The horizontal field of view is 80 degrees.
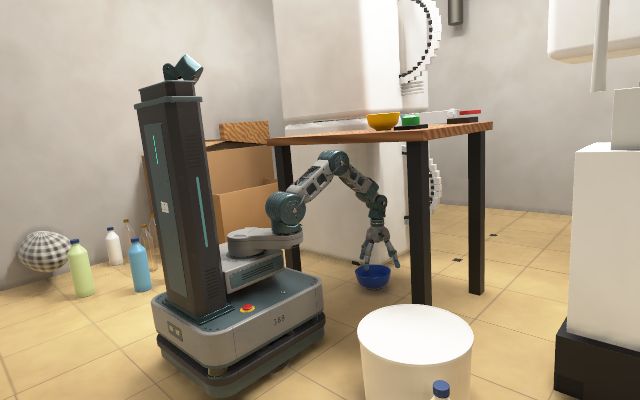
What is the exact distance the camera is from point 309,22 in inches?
83.76

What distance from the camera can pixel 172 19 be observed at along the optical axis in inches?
113.64

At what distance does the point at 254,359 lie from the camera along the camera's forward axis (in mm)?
1213

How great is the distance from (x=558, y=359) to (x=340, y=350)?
2.273 ft

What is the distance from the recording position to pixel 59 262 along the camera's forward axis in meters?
2.137

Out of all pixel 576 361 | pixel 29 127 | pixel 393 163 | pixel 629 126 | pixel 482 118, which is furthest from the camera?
pixel 482 118

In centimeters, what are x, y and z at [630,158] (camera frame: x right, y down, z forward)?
(75.4, -10.1, 92.7)

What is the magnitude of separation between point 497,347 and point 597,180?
689 mm

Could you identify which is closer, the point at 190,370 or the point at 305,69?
the point at 190,370

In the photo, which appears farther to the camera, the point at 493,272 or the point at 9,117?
the point at 9,117

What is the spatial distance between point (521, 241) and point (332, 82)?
1548 millimetres

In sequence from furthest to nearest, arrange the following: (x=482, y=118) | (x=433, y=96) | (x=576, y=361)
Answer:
(x=433, y=96) > (x=482, y=118) > (x=576, y=361)

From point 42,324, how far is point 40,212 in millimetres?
886

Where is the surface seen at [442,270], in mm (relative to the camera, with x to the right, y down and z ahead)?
(663, 382, 2067)

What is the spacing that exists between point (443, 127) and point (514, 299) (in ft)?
2.940

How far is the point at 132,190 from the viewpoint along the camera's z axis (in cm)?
277.3

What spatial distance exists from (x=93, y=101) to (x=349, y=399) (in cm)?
247.0

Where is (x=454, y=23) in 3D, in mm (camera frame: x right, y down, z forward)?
(1099, -1442, 3120)

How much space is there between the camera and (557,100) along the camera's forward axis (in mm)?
2825

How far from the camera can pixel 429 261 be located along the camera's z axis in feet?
4.473

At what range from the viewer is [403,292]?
1.842 m

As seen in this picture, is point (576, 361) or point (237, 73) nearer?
point (576, 361)

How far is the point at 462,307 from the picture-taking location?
1.654 meters
